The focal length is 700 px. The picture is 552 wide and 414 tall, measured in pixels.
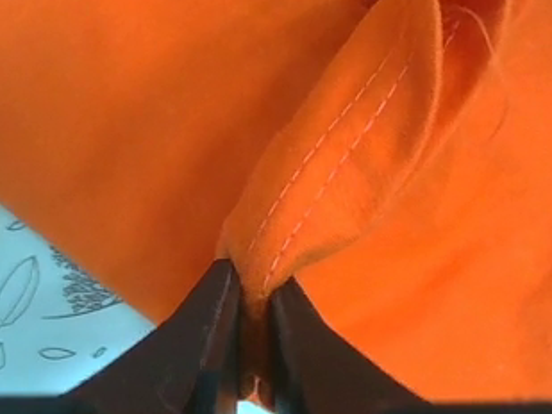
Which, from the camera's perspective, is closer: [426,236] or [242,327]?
[242,327]

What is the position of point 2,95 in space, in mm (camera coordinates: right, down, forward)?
(-66, -27, 167)

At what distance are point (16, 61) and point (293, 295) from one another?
9.4cm

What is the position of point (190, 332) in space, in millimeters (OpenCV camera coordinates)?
(-12, 18, 102)

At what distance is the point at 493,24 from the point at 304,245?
2.39 inches

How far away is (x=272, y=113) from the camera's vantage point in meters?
0.18

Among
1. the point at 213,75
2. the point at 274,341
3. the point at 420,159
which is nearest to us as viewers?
the point at 274,341

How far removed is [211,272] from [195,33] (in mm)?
68

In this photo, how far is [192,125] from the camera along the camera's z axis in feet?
0.58

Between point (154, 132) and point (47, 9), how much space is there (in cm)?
3.9

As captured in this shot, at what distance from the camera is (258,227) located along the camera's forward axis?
0.13 meters

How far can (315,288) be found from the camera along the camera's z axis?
0.18 metres

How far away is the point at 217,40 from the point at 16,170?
0.06 m

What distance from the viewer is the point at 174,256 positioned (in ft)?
0.59

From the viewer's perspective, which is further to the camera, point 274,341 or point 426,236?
point 426,236

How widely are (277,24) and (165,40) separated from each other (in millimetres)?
29

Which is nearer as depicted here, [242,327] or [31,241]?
[242,327]

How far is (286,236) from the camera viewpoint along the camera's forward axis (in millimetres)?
133

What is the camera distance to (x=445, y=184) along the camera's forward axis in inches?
7.30

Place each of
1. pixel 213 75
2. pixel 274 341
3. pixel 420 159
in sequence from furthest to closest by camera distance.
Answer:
pixel 213 75 → pixel 420 159 → pixel 274 341

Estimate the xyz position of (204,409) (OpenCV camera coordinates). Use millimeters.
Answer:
(-9, 25, 87)

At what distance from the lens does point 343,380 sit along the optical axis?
0.277 feet

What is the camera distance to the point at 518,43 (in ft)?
0.60
